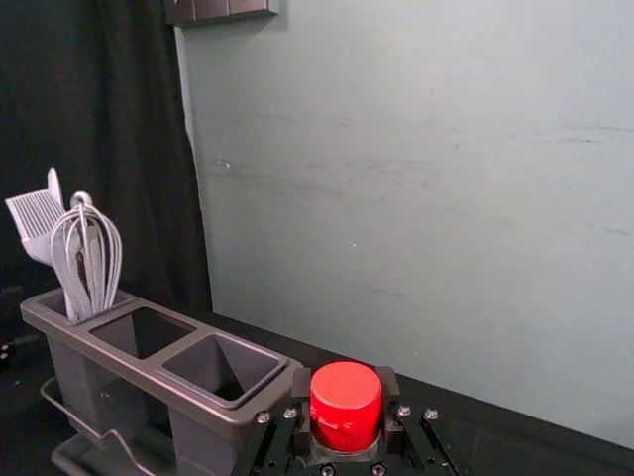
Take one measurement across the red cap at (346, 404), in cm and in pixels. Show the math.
Physical size: about 3.1 cm
Opposite edges: (346, 361), (346, 453)
Size in pixels = 453 - 361 = 92 px
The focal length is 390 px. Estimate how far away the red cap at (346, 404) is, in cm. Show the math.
Depth = focal length * physical size / size in pixels = 390 * 3.1 / 92 = 13.1 cm
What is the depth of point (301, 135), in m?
0.779
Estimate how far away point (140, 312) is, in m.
0.304
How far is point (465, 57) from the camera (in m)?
0.601
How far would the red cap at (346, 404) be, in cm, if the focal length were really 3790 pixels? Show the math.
Depth = focal length * physical size / size in pixels = 3790 * 3.1 / 92 = 127.7 cm
